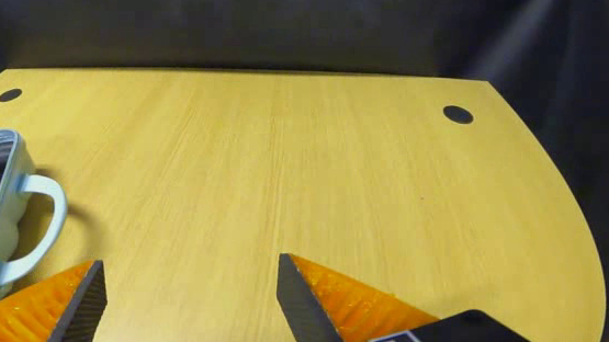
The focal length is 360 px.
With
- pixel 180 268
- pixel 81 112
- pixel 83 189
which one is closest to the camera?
pixel 180 268

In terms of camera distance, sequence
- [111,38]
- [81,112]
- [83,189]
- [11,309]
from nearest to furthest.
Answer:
[11,309], [83,189], [81,112], [111,38]

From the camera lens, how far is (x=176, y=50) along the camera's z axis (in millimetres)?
589

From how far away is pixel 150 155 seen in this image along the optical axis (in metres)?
0.436

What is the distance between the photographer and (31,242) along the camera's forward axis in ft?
0.956

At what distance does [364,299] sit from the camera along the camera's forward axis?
0.398 ft

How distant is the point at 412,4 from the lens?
1.828 ft

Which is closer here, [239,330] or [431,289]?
[239,330]

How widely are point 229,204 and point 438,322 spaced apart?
322 millimetres

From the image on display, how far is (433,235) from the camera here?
0.382m

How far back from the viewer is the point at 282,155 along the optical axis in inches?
18.33

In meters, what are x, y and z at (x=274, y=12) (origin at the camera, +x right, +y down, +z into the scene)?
(-0.036, -0.305, 0.551)

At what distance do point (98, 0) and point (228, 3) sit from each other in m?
0.249

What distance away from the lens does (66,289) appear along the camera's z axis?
104mm

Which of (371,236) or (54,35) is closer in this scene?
(371,236)

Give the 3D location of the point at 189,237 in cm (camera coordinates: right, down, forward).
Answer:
(-11.5, 8.1, 34.8)

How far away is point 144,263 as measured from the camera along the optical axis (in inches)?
12.31

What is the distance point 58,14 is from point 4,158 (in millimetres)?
394

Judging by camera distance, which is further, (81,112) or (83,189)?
(81,112)

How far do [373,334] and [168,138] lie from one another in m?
0.438

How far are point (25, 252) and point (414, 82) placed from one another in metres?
0.699

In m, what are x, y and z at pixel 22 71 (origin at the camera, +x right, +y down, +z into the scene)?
(-0.626, -0.245, 0.577)

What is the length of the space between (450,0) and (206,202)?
58.0 centimetres
